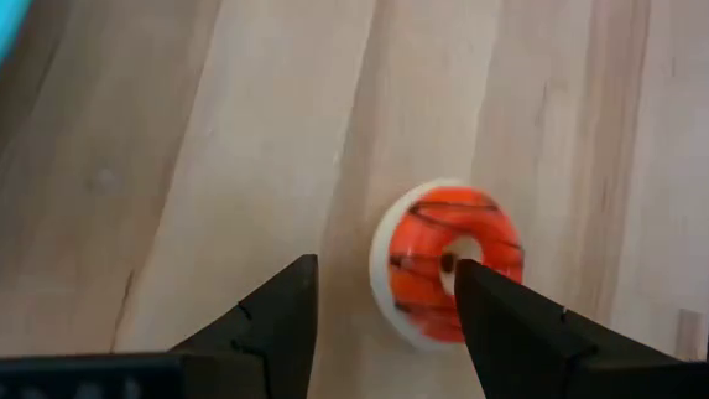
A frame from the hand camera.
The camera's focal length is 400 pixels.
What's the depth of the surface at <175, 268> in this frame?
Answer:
11 cm
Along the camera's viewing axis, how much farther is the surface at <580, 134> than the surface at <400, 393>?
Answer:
4 cm
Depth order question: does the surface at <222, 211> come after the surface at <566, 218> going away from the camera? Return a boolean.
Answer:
false
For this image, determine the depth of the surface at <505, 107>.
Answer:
16 cm
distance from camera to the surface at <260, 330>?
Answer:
6 cm
